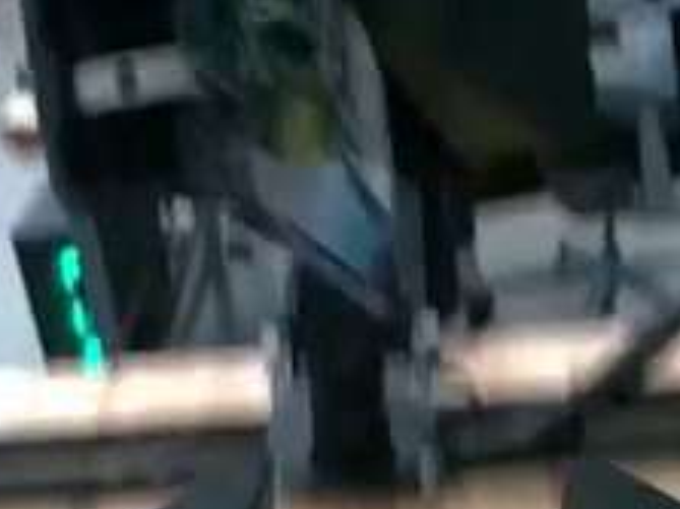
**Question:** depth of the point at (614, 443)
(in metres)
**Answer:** Around 0.708 metres.

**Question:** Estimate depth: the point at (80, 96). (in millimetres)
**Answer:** Around 243 millimetres.

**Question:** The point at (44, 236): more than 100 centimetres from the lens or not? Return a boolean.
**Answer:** True

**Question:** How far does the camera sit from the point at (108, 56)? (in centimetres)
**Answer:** Around 24.7 centimetres.

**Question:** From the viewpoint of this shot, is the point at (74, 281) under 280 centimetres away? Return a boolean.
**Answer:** True

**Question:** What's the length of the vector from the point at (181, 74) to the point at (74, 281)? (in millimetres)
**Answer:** Around 1949 millimetres.

